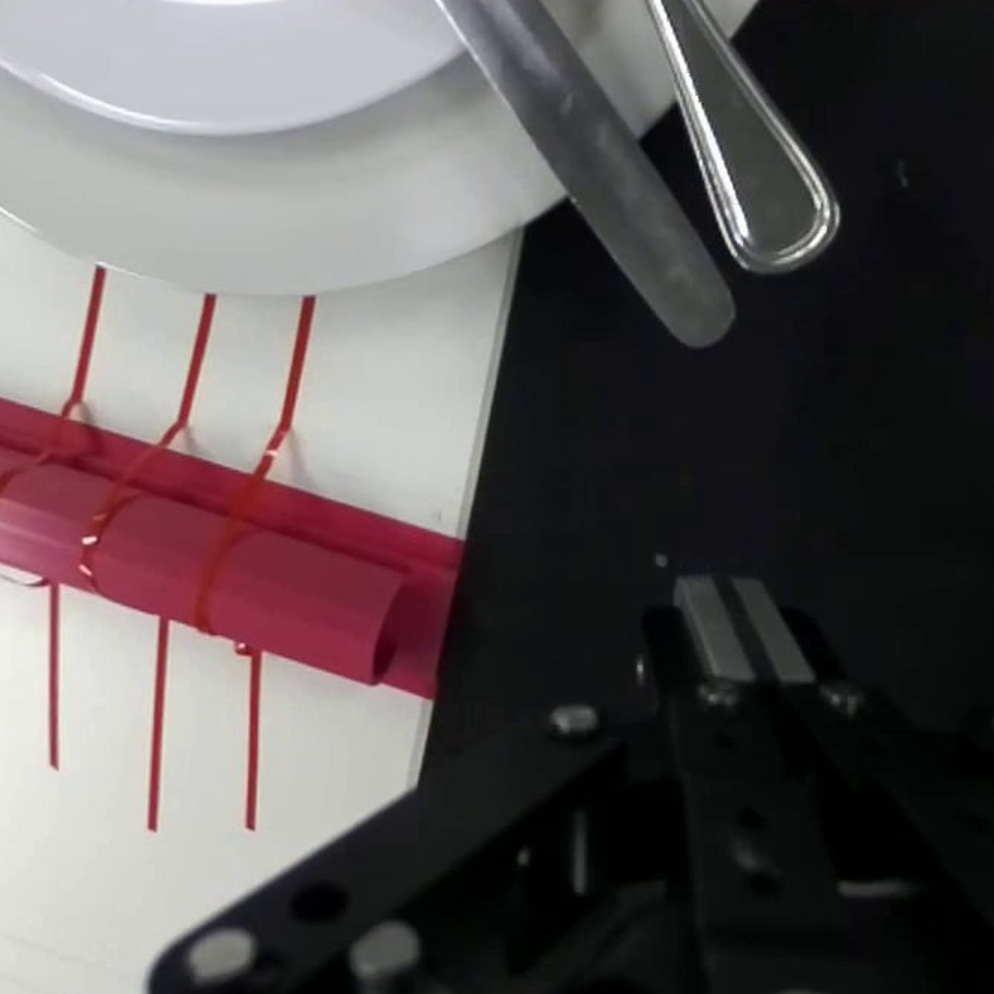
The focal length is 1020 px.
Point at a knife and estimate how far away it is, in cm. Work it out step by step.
Location: (513, 38)
Edges: (555, 174), (625, 125)
Apparent size = √((625 - 555)² + (174 - 125)²) = 85 px
Real size ≈ 1.4 cm
Depth = focal length × real size / apparent size = 1020 × 1.4 / 85 = 16.8 cm
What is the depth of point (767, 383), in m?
0.212
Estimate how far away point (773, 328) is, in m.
0.209
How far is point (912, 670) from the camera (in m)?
0.222
